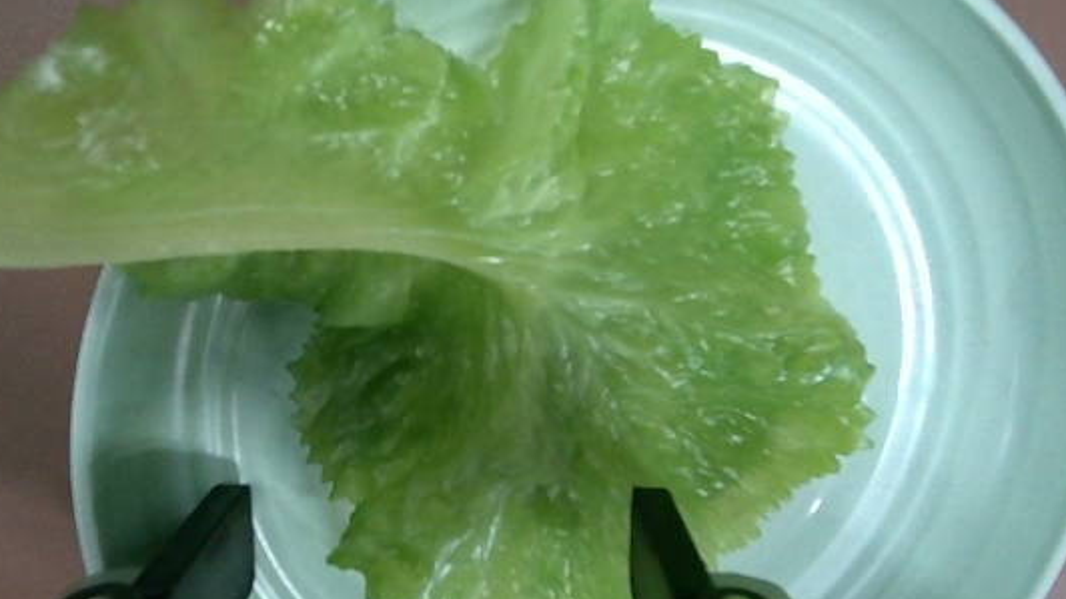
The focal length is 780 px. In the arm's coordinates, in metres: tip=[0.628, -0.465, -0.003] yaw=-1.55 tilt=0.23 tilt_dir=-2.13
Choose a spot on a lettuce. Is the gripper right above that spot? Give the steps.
Lettuce: pixel (523, 341)
Where the gripper would land: (440, 542)
Gap right in the image ≈ 0.011 m
Gap up in the image ≈ 0.053 m
Image right, in the arm's axes = (cos(yaw), sin(yaw)) = (cos(-1.55), sin(-1.55)) = (0.021, -1.000)
Image up, in the arm's axes = (-sin(yaw), cos(yaw)) = (1.000, 0.021)
Move = gap right · image right + gap up · image up = 0.011 · (0.021, -1.000) + 0.053 · (1.000, 0.021) = (0.053, -0.010) m
New position = tip + move = (0.628, -0.465) + (0.053, -0.010) = (0.681, -0.475) m
Length of the move = √(0.053² + (-0.010)²) = 0.054 m
Lined up (within 0.02 m)? 0.054 ≥ 0.02, so no
